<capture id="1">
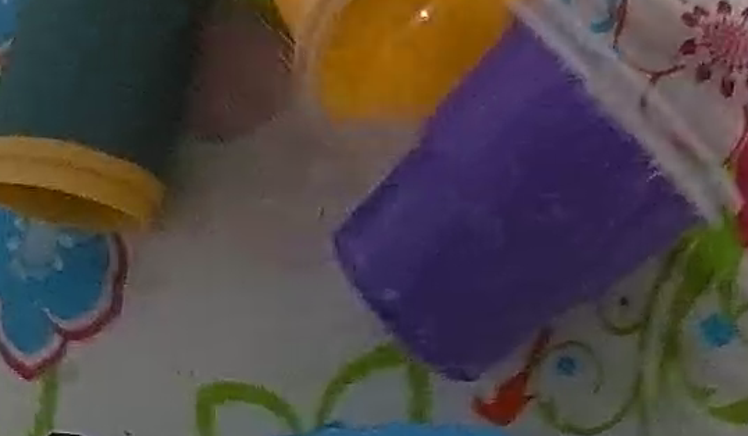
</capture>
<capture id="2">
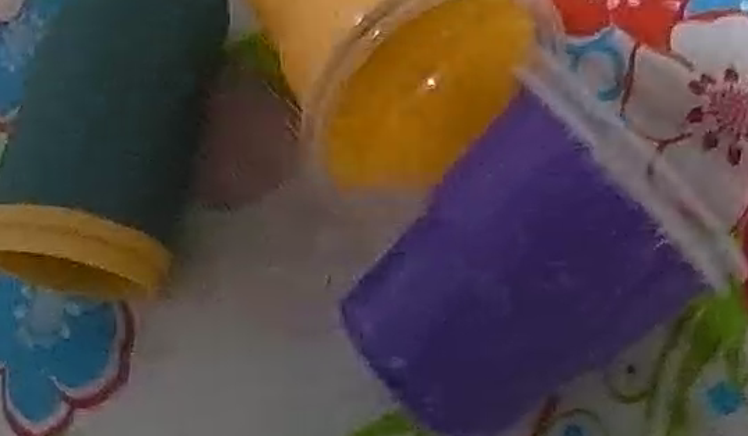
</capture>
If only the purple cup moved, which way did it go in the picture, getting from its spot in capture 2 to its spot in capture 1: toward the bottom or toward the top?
toward the top
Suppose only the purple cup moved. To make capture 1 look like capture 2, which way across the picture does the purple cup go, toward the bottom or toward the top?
toward the bottom
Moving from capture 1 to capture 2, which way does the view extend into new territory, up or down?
up
